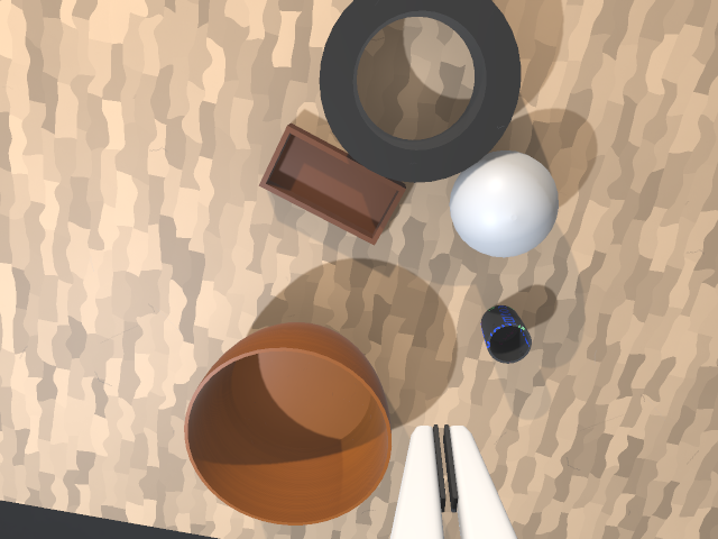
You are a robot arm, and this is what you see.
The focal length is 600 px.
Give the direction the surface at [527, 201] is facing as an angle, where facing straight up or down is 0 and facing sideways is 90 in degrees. 21
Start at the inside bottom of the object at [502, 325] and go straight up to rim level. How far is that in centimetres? 2.9
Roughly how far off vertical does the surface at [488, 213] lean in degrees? 65
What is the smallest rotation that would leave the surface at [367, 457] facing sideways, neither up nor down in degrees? 10
